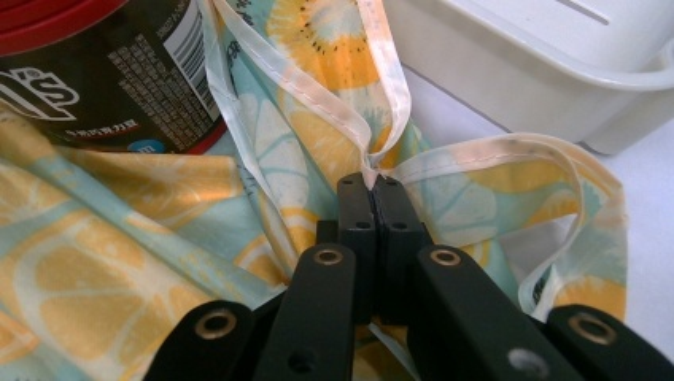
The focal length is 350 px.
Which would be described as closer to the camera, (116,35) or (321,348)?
(321,348)

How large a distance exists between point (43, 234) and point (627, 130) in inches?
6.49

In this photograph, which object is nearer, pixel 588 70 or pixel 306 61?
pixel 588 70

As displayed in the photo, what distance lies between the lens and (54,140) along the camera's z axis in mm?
96

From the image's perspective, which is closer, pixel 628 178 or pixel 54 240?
pixel 54 240

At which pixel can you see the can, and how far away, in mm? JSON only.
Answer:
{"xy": [102, 72], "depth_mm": 83}

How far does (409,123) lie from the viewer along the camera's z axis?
103 millimetres

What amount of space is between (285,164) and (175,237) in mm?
35

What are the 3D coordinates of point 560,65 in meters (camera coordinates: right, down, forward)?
(0.058, -0.032, 0.088)

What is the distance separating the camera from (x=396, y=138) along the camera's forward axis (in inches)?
3.93

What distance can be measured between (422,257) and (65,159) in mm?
100

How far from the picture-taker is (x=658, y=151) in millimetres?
117

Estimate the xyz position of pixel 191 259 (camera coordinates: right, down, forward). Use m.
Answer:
(-0.037, 0.018, 0.088)

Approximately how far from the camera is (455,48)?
0.110m

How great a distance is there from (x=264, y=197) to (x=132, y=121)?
4.4 cm

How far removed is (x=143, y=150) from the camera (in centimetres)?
10.9

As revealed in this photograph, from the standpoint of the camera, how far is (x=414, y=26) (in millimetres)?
115

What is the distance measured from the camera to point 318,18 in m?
0.128
